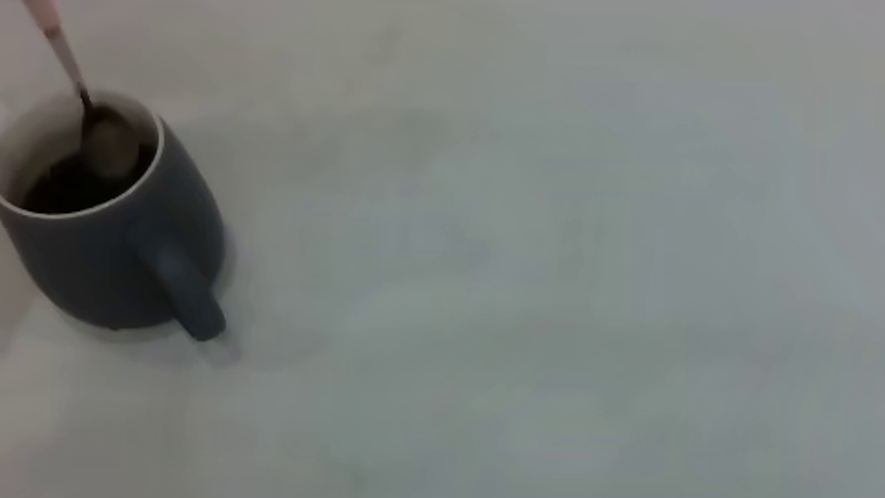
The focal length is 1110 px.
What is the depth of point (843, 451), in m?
0.52
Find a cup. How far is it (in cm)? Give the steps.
Location: (132, 261)
Edges: (28, 270), (204, 181)
Size in the image = sqrt((204 - 28)^2 + (270 - 181)^2) = 197 px
Real size ≈ 9.2 cm
Distance = focal length * real size / size in the image = 1110 * 9.2 / 197 = 51.8 cm
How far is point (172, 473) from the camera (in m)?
0.52
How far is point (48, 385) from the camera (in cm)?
54.3
